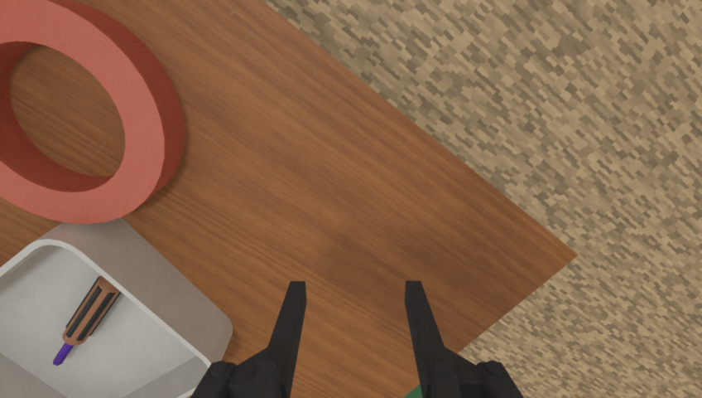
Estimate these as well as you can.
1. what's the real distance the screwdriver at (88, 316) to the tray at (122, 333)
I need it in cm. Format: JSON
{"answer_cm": 4}
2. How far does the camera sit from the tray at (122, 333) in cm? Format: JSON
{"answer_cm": 27}
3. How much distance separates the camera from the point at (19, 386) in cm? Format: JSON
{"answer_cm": 28}
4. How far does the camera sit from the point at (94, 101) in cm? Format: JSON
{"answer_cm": 20}
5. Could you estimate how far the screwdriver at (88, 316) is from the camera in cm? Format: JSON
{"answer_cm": 24}
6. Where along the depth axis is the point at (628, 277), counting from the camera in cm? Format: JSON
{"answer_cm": 120}
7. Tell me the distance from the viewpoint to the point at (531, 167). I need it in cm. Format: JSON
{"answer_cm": 104}
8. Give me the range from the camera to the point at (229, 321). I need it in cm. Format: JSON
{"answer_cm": 27}
